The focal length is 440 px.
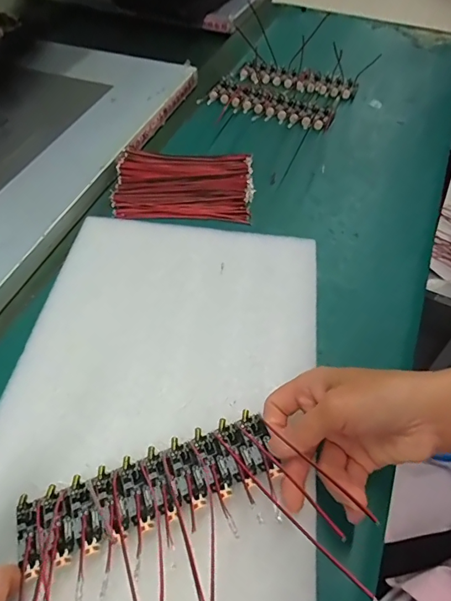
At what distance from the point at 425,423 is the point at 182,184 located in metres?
0.32

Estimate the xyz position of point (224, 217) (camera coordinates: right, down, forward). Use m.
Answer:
(-0.001, -0.082, 0.431)

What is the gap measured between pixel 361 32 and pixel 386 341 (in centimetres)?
60.7

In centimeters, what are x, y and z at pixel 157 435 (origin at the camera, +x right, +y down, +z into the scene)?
(-4.4, 8.8, 28.3)

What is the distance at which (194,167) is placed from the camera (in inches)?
18.13

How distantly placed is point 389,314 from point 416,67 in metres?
0.47

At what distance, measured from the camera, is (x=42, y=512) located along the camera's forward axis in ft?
0.84

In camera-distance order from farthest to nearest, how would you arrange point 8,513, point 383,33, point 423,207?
1. point 383,33
2. point 423,207
3. point 8,513

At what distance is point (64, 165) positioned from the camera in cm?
45.6

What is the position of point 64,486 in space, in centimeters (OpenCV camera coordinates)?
(-9.8, 11.3, 26.5)

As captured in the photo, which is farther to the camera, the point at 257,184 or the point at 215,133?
the point at 215,133

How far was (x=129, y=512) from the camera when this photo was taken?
0.827 ft

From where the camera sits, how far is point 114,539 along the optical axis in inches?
9.58

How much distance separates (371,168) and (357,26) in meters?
0.40

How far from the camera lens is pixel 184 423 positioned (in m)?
0.29

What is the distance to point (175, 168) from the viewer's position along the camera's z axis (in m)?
0.46

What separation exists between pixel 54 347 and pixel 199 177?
9.04 inches

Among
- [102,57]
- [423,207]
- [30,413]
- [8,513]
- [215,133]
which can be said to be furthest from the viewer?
[102,57]

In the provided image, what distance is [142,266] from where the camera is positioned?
14.99 inches

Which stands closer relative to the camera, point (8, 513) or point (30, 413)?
point (8, 513)

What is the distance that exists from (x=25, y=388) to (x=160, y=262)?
14.9 centimetres

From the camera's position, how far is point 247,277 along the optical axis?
377 mm

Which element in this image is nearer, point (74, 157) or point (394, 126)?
point (74, 157)
